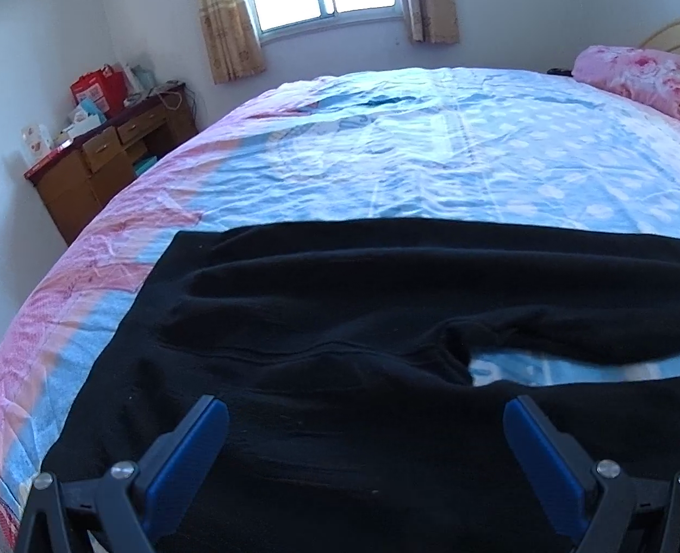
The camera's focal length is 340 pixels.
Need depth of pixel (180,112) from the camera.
about 77.1 in
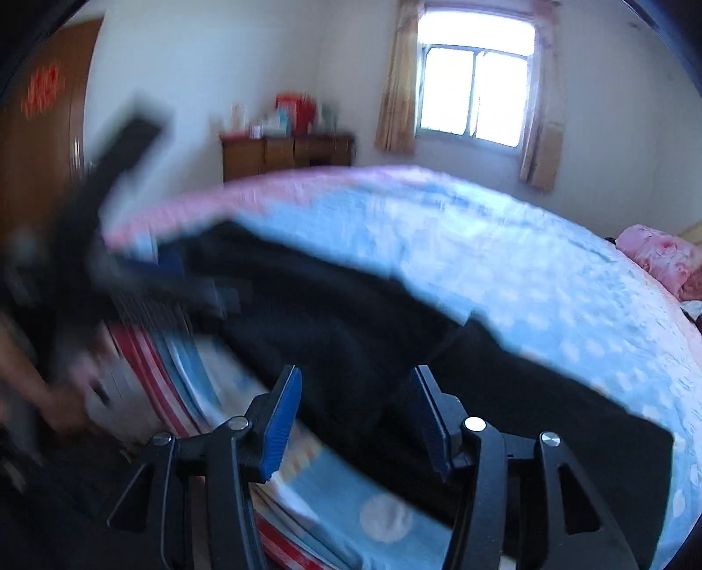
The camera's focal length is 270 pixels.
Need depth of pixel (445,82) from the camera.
about 68.4 in
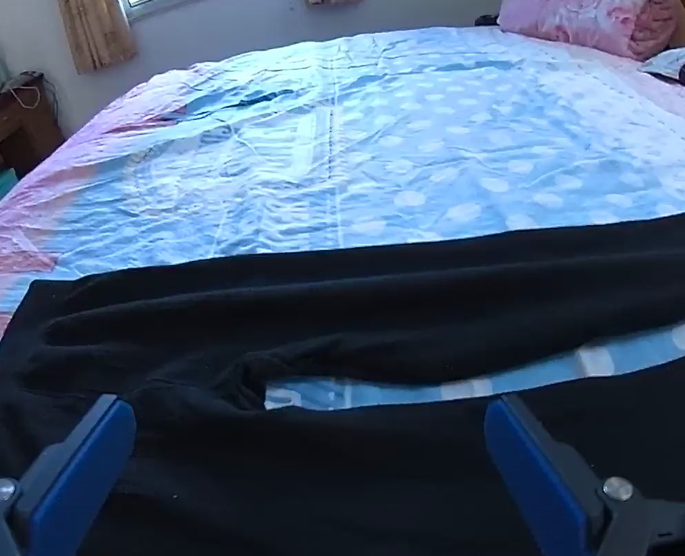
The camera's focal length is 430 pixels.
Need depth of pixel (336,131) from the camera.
about 22.3 in
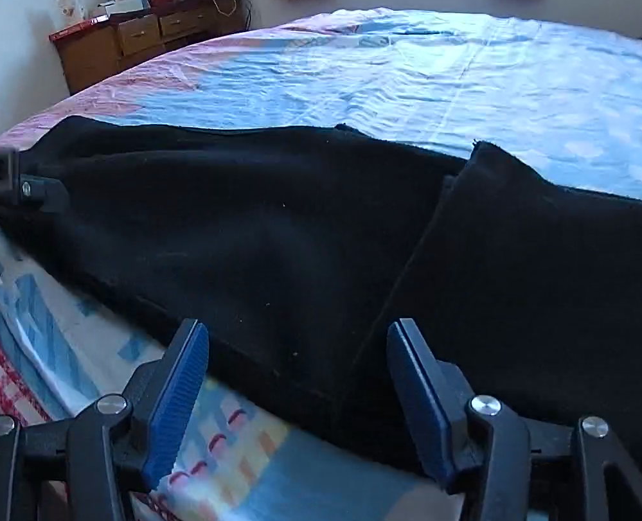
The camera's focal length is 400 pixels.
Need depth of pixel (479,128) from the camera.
about 11.1 in
